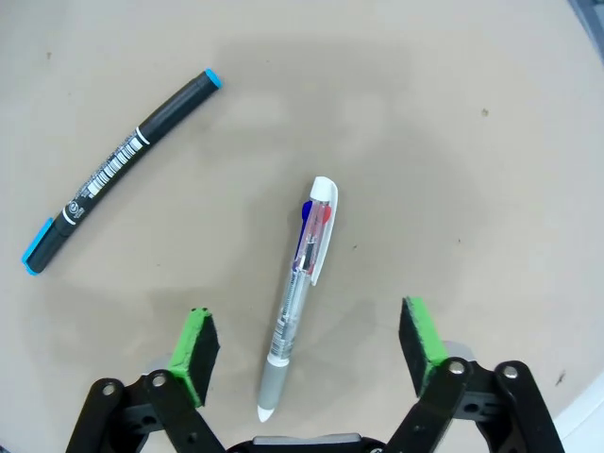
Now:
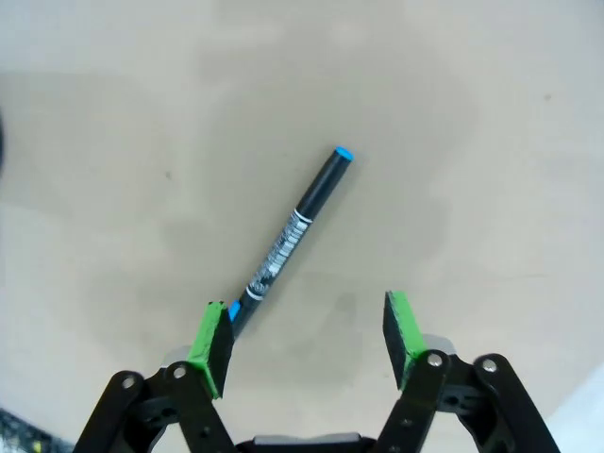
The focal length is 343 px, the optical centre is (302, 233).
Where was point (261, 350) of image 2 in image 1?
[67, 302]
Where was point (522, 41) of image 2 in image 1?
[467, 39]
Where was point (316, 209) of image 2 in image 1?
[158, 131]
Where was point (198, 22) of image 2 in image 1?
out of view
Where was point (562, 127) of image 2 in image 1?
[495, 155]
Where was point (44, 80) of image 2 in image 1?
out of view
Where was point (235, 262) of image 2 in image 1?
[66, 174]
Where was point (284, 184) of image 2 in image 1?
[141, 97]
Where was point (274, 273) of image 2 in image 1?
[92, 195]
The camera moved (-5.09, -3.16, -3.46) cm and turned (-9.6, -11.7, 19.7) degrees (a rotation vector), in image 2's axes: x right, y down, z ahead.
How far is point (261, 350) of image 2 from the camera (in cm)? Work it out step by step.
Same point in image 1: (67, 302)
Lens distortion: too large to triangulate
Estimated depth ≈ 21.3 cm
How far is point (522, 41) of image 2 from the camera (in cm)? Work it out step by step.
Same point in image 1: (467, 39)
Lens distortion: too large to triangulate
Estimated depth ≈ 12.5 cm
